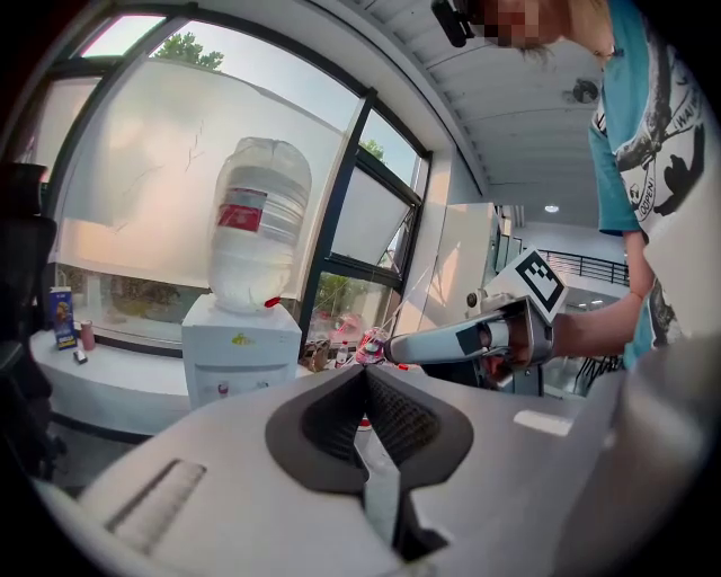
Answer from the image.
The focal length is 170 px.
How much further from the camera does the spot at <239, 211> appear to be than point <448, 334> in inches? Return JSON.
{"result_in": 7.8}
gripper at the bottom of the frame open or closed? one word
Closed
Using depth, how far is point <480, 191> from the spot at <239, 211> in inches? Return JSON.
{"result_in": 114.4}
distance from camera to point <469, 202> in inches? Return JSON.
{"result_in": 69.5}
What's the camera's distance to point <480, 191> in inches? Return JSON.
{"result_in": 79.6}
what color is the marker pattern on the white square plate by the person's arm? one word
Black
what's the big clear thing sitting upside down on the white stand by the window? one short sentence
It's a large water jug on a water dispenser.
